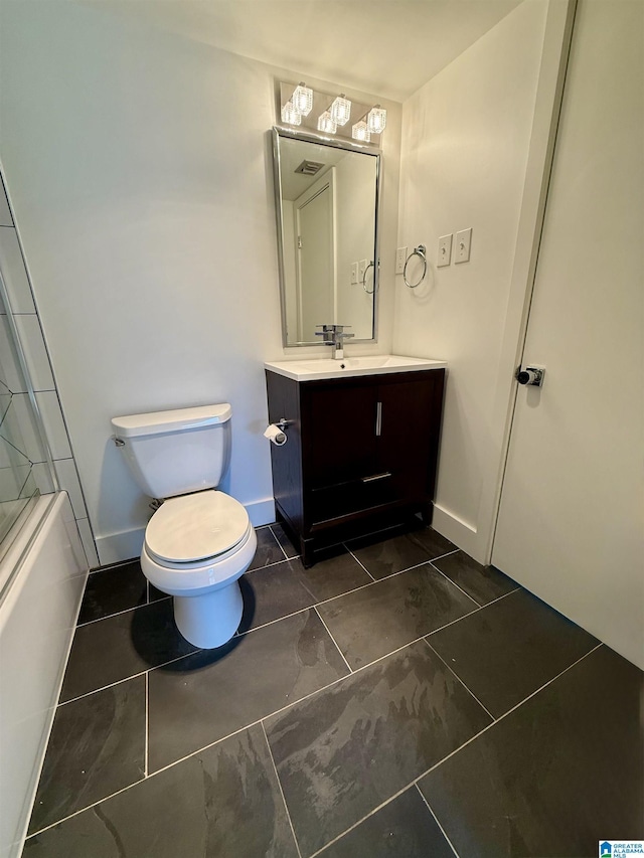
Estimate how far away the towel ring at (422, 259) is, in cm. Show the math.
Opposite edges: (419, 244), (411, 289)
True size ≈ 22.0 cm
Apparent size = √((419 − 411)² + (289 − 244)²) = 46 px
Focal length ≈ 340 px
Depth = focal length × true size / apparent size = 340 × 22.0 / 46 = 162.6 cm
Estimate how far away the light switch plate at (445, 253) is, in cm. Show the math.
Opposite edges: (445, 235), (443, 267)
True size ≈ 14.1 cm
Apparent size = √((445 − 443)² + (267 − 235)²) = 32 px
Depth = focal length × true size / apparent size = 340 × 14.1 / 32 = 149.8 cm
